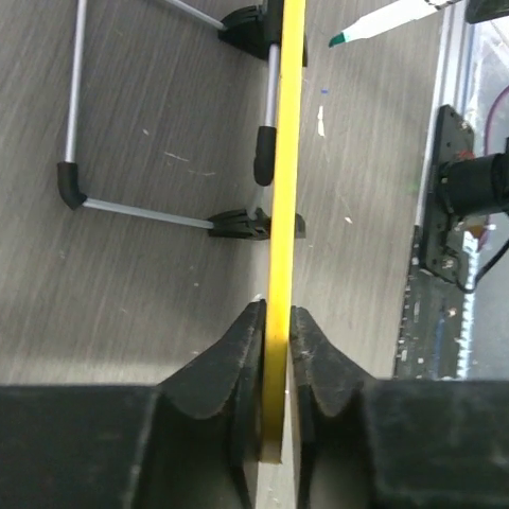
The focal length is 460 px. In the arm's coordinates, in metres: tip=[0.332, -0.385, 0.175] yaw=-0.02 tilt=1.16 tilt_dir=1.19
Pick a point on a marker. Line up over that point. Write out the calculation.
Marker: pixel (390, 20)
Going straight down, the gripper lands at: (114, 319)
Offset right in the image ~ 0.040 m
Offset up in the image ~ 0.112 m
Image right, in the arm's axes = (cos(yaw), sin(yaw)) = (cos(-0.02), sin(-0.02)) = (1.000, -0.020)
Image up, in the arm's axes = (-sin(yaw), cos(yaw)) = (0.020, 1.000)
Move = offset right * image right + offset up * image up = 0.040 * (1.000, -0.020) + 0.112 * (0.020, 1.000) = (0.042, 0.111) m
Goal = tip + move = (0.332, -0.385) + (0.042, 0.111) = (0.374, -0.274) m
Distance to move = sqrt(0.042**2 + 0.111**2) = 0.119 m
Lined up before moving (within 0.02 m)? 0.119 >= 0.02, so no
